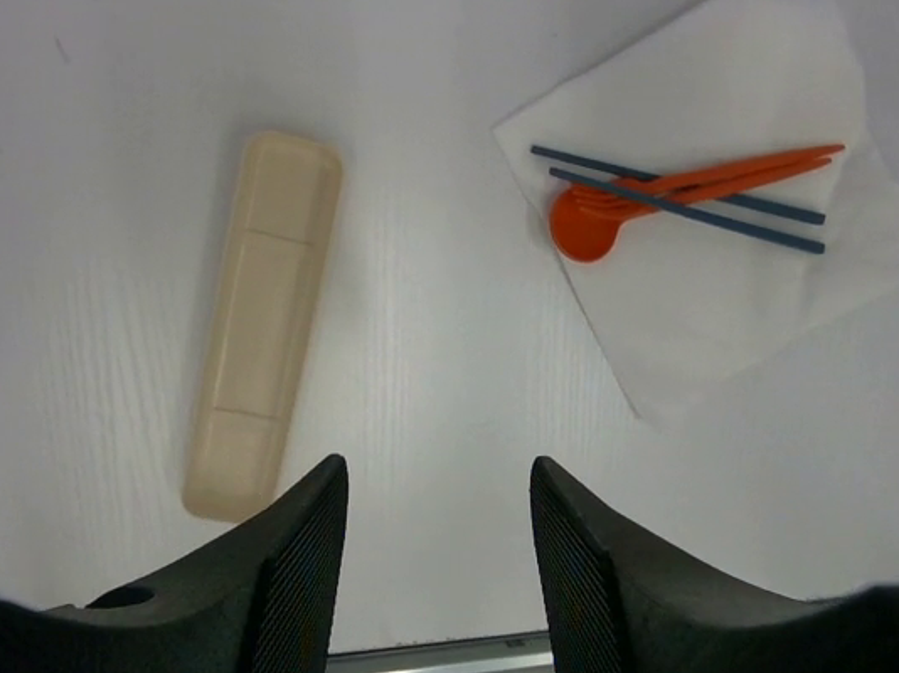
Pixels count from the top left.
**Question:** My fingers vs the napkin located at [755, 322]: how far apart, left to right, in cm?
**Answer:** Right 19.3 centimetres

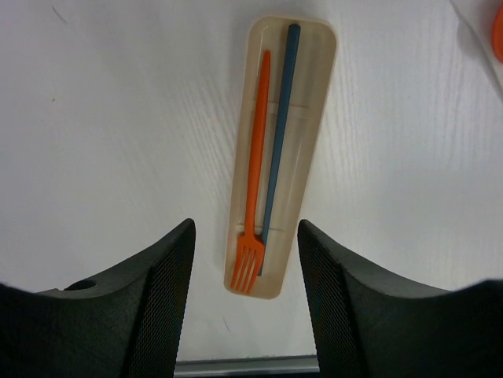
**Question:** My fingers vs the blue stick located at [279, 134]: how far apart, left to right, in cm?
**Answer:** Right 2.2 centimetres

